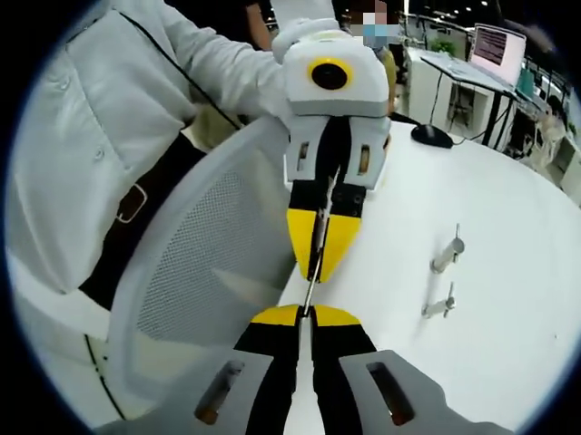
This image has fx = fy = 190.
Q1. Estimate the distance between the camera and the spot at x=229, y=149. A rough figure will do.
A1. About 22 cm.

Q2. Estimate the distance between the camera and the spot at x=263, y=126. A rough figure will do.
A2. About 24 cm.

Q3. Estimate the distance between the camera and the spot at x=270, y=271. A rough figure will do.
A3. About 30 cm.

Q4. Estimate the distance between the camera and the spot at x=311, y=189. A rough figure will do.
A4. About 13 cm.

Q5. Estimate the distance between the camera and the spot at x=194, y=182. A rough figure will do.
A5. About 20 cm.

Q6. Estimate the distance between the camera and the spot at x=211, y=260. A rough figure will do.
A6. About 22 cm.

